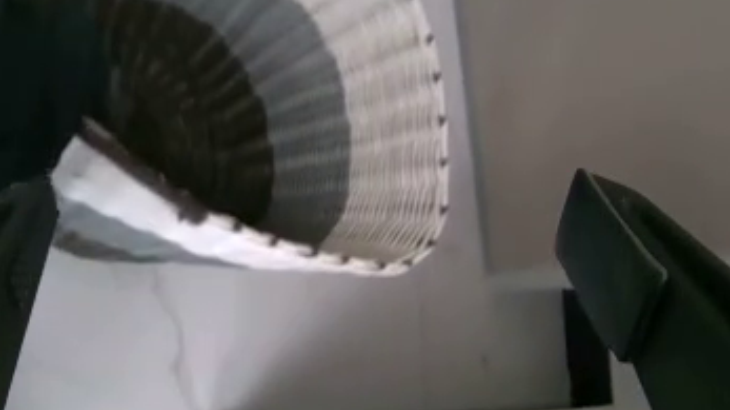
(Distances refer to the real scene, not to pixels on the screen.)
(1) What is the direct line distance between the point at 49,22 and the point at 491,249?
Solution: 39.2 inches
(2) Find the depth of the point at 411,280.
Solution: 47.2 inches
(3) Please identify which of the point at 667,177 and the point at 491,249 is nearest the camera.
Solution: the point at 667,177
(4) How far away from the viewer does the point at 49,22 sit?
Solution: 17.2 inches
(5) Need depth of the point at 459,379 from the camera.
Solution: 48.8 inches
(6) Judge whether the point at 558,173 lies more than 90 inches away from the camera.
Solution: no
(7) What is the distance between the camera and the point at 89,181?
Solution: 19.7 inches
